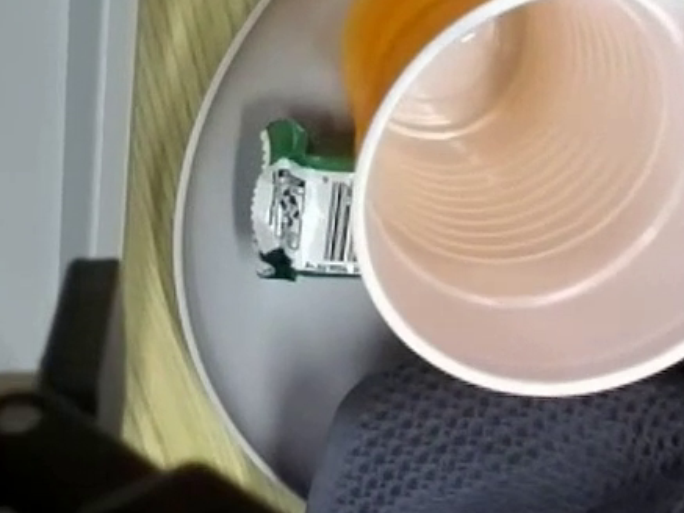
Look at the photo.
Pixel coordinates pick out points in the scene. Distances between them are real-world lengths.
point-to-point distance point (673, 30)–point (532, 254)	68 mm
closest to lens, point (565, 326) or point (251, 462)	point (565, 326)
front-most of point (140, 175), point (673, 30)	point (673, 30)
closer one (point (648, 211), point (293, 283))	point (648, 211)
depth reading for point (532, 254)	294 mm
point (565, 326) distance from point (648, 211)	35 mm
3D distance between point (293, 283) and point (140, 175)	61 mm
